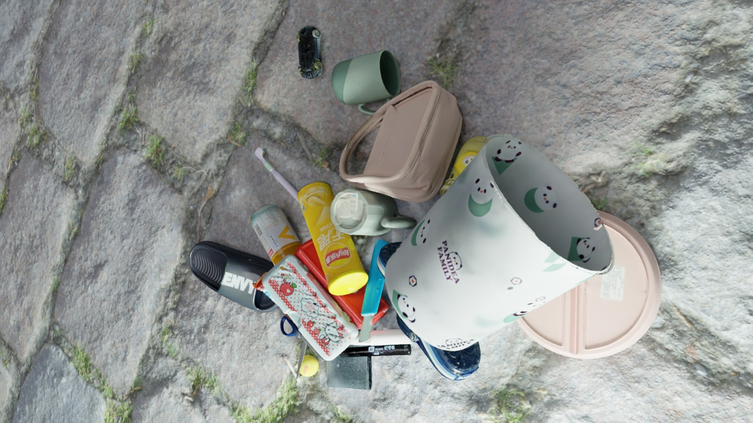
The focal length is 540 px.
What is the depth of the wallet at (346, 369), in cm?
101.7
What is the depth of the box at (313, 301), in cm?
97.8
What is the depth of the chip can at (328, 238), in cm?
98.0
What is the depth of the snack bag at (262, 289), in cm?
106.3
